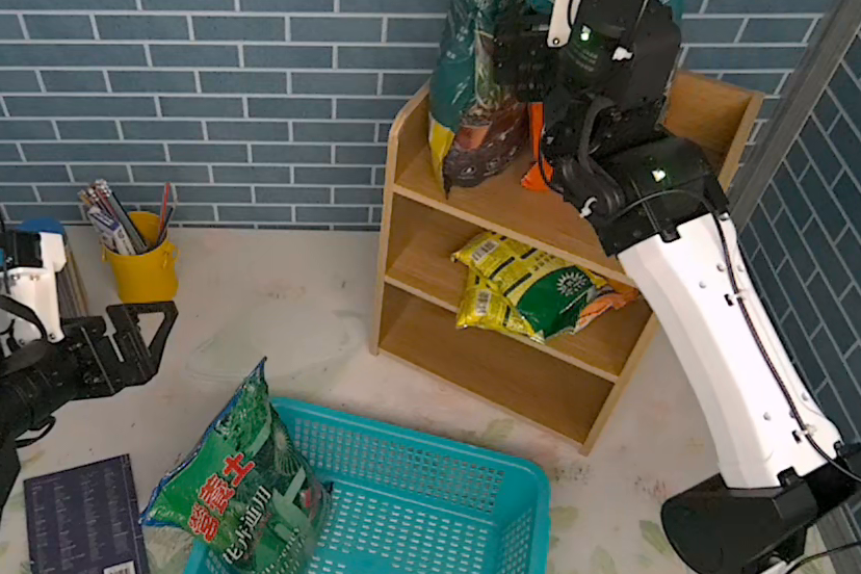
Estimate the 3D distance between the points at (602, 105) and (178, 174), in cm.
78.3
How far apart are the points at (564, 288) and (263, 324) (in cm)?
44.3
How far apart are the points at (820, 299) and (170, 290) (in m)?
0.91
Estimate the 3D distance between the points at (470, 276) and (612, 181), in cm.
41.2
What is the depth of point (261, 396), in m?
0.80
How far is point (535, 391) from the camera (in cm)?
103.3
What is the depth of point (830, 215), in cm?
100.6
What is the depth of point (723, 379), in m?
0.50
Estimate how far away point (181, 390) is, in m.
1.06
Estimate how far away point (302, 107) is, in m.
1.07
